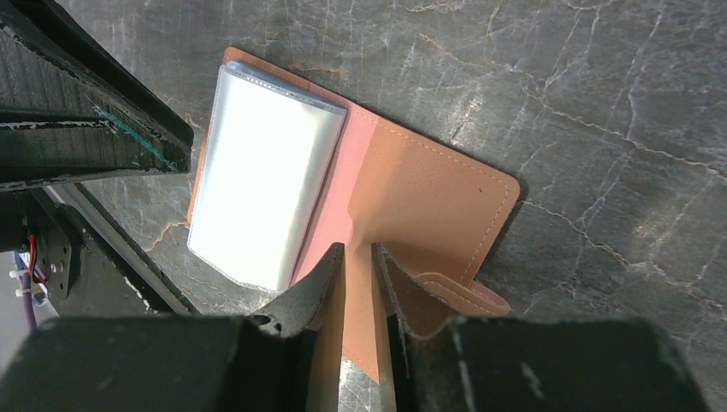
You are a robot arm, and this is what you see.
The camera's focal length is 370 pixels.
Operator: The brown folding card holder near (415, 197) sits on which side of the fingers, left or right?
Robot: right
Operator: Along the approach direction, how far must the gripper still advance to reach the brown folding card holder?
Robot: 0.012m
